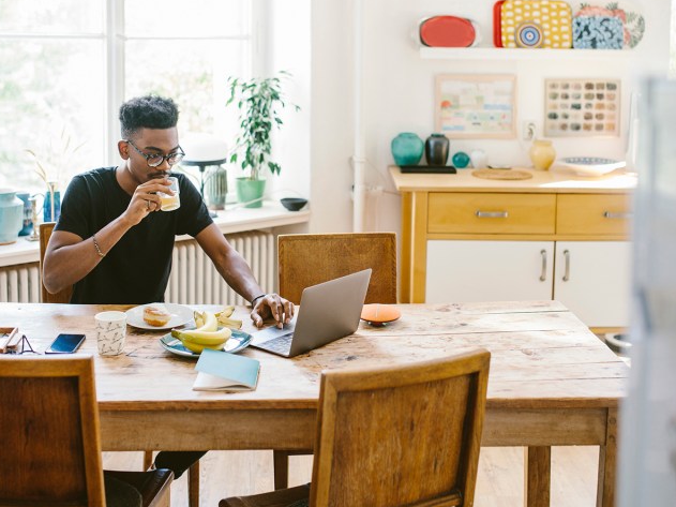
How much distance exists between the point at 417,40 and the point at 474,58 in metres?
0.28

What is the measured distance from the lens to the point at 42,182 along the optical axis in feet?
13.0

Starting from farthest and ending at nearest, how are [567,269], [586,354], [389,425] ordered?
[567,269] → [586,354] → [389,425]

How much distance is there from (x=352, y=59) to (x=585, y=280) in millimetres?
1430

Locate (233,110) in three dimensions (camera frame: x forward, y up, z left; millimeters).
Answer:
(4382, 665, 490)

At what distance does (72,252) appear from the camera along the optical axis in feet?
8.29

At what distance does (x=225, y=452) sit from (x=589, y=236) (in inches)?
71.0

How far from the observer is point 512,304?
2.60m

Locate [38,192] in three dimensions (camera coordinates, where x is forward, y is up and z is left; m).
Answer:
(3.90, 0.25, 1.25)

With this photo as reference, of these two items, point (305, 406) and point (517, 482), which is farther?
point (517, 482)

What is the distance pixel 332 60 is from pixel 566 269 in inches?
54.7

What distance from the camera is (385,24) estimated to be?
4.41 m

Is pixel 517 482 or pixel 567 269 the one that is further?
pixel 567 269

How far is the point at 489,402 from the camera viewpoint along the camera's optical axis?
1.90m

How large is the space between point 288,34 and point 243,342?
243cm

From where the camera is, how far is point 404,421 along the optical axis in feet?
5.56

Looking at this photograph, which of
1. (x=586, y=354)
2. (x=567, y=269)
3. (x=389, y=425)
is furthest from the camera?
(x=567, y=269)

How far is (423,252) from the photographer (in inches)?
159

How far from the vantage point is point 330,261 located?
2852 mm

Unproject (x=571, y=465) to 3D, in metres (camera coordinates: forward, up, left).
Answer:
(3.38, -0.76, -0.83)

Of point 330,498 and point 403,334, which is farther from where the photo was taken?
point 403,334

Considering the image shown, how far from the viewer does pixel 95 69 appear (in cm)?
405

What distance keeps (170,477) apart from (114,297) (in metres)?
0.87
